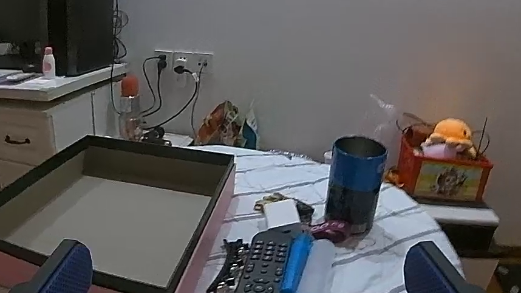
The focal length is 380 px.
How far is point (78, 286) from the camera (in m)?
0.10
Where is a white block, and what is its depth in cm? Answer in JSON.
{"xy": [282, 214], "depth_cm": 43.7}
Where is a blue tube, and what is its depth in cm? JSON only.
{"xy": [294, 264], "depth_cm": 34.9}
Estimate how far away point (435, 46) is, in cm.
125.2
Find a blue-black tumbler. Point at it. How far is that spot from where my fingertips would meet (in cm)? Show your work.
Where the fingertips would meet: pixel (248, 241), depth ≈ 12.9 cm
Blue-black tumbler: pixel (356, 187), depth ≈ 41.5 cm
Forward = object depth − fingertip depth = 41.5 − 12.9 = 28.6 cm
Right of the fingertips ≈ 12.6 cm
Down from the fingertips ≈ 2.0 cm
Straight-line distance = √(forward² + right² + down²) = √(28.6² + 12.6² + 2.0²) = 31.3 cm
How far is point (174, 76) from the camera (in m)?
1.47
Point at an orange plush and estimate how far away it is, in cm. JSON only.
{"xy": [452, 131], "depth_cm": 118.5}
